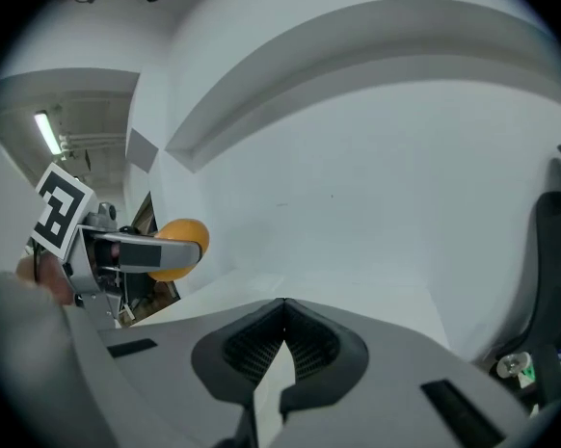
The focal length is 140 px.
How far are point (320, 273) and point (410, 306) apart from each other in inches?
11.25

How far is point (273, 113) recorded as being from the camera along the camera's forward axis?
432mm

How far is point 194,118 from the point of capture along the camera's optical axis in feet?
1.60

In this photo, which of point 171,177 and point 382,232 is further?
point 171,177

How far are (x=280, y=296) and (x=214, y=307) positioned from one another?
22.2 cm

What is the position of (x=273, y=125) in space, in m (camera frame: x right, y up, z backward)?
(-0.028, 0.336, -0.444)

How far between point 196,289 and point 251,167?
750 mm

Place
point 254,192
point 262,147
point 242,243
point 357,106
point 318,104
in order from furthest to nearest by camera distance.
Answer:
point 242,243, point 254,192, point 262,147, point 318,104, point 357,106

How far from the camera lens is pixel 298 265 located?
1.687ft

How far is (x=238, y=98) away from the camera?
44.9cm

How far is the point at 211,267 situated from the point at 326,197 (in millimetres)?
799

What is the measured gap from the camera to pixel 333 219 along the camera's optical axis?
0.41 m

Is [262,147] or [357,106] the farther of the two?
[262,147]

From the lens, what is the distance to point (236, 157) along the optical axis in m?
0.56

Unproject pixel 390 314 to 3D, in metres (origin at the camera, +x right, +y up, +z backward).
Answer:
(0.253, -0.211, -0.251)

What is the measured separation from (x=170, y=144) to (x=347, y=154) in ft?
2.75

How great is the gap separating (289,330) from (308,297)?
352 millimetres

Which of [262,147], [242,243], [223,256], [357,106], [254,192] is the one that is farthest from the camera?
[223,256]

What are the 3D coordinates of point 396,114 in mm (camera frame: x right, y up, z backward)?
(285, 278, -249)

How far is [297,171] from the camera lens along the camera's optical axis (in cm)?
43.9

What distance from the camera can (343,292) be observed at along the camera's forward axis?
38.4 cm

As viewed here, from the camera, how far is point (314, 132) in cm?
37.9

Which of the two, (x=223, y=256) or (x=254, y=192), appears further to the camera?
(x=223, y=256)
